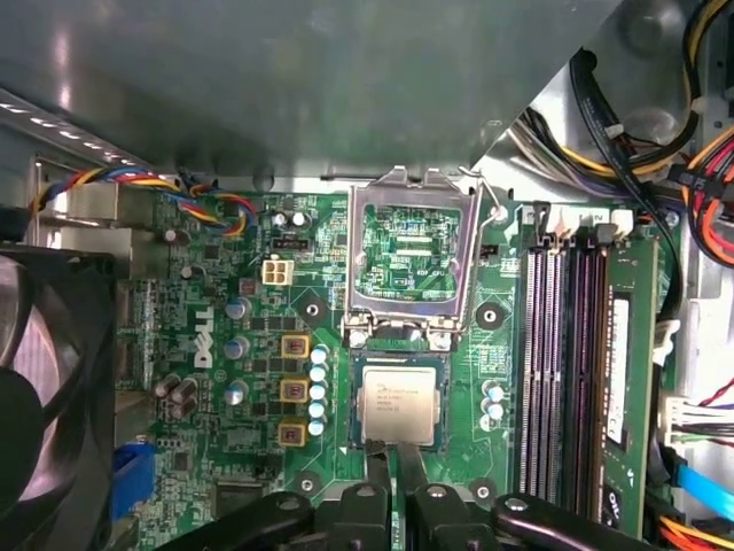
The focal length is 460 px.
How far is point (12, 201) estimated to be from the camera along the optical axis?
0.14 m

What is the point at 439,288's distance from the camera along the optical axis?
7.61 inches

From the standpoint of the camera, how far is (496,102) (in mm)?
110

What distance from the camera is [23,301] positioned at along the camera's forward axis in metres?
0.12

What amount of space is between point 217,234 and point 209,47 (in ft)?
0.38

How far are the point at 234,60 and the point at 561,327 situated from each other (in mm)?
159

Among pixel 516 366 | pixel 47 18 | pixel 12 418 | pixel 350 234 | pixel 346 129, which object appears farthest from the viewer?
pixel 516 366

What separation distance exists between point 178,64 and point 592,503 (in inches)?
8.30

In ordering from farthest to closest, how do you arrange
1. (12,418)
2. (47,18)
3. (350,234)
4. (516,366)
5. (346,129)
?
1. (516,366)
2. (350,234)
3. (346,129)
4. (12,418)
5. (47,18)

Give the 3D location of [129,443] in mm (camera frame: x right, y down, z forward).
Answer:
(-101, 69, 191)

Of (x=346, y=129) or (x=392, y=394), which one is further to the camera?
(x=392, y=394)

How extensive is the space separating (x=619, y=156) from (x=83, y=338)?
203 millimetres

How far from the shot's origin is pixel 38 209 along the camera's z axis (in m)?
0.12

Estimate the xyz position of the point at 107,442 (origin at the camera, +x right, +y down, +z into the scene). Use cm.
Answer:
(-8.3, 5.1, 14.3)

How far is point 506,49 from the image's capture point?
3.33 inches

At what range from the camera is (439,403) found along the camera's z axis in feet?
0.62

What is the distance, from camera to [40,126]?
13.7 centimetres

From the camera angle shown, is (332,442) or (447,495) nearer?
(447,495)

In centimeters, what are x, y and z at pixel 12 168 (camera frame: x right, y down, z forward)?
(-11.3, -3.6, 14.2)

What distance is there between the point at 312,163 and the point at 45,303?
0.10 metres

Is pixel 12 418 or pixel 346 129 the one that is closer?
pixel 12 418

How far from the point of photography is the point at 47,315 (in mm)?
129

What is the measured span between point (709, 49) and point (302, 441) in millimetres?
242
